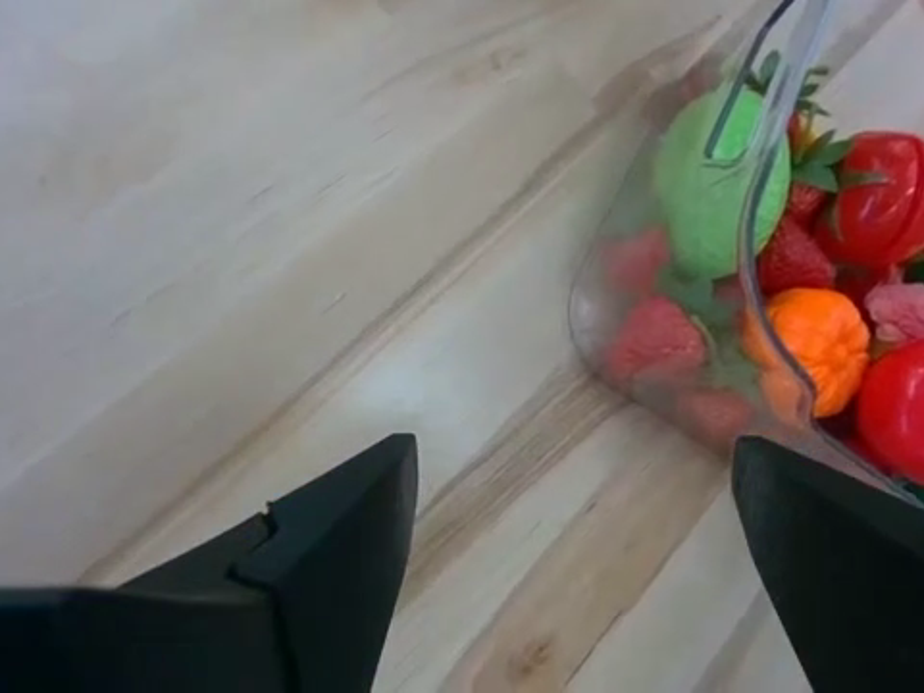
Question: gripper-frame offset to the strawberry at (792, 262)? Round it.
Answer: 4 inches right; 0 inches up; 6 inches forward.

Question: Gripper needs to go left or right to reach the tupperware at (697, 339)?
Answer: Right.

Question: With 2 inches more along my pointing direction, would I still be short of the tupperware at (697, 339)?
Answer: Yes.

